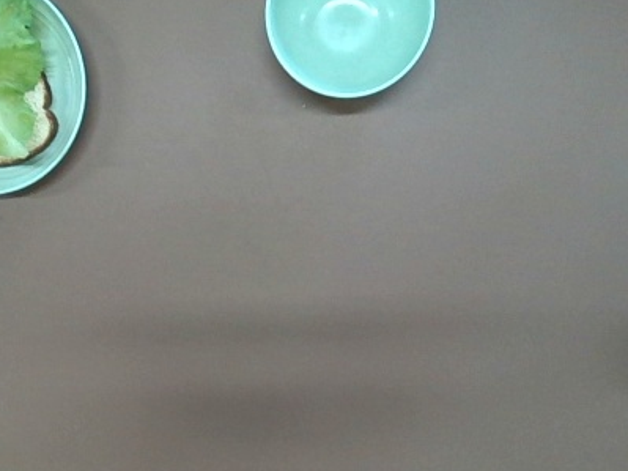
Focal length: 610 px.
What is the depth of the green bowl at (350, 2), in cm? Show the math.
Actual size ≈ 13.5 cm
Opposite edges: (266, 9), (433, 9)
Size in pixels = 433 − 266 = 167 px
Depth = focal length × actual size ÷ size in pixels = 610 × 13.5 ÷ 167 = 49.3 cm
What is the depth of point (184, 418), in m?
0.61
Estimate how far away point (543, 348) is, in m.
0.57
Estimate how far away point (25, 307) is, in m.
0.61
